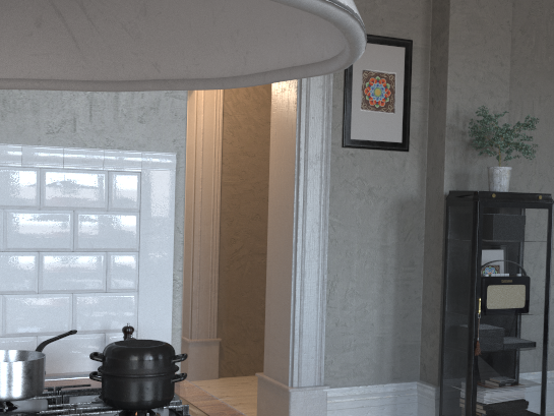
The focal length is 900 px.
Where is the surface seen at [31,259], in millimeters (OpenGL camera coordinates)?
(-690, -147, -2601)

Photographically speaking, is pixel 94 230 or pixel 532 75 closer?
pixel 94 230

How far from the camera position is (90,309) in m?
2.67

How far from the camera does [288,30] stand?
0.48 m

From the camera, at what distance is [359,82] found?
5.29m

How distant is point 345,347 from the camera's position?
530 centimetres

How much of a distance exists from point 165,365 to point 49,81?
63.3 inches

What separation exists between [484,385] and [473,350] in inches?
8.8

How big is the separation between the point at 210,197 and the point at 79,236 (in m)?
4.20

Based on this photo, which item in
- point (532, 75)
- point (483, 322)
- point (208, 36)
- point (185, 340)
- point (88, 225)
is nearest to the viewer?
point (208, 36)

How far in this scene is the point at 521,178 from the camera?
19.0ft

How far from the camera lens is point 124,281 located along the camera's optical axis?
2.71 meters

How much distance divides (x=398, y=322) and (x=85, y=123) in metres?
3.19

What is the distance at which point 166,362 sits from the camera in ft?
6.97

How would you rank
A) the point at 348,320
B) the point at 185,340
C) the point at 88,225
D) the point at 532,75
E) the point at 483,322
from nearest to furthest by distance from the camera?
the point at 88,225 < the point at 483,322 < the point at 348,320 < the point at 532,75 < the point at 185,340

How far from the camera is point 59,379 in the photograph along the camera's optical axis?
8.53 feet

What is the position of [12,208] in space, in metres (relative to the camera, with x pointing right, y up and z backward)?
(-0.73, 0.00, -2.58)

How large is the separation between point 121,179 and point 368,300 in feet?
9.55

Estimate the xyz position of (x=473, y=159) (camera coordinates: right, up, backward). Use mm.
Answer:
(1192, 297, -5405)

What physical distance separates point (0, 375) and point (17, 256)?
1.61ft

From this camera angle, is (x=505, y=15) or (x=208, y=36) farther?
(x=505, y=15)

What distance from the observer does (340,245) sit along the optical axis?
527 cm

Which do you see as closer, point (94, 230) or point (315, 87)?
point (94, 230)
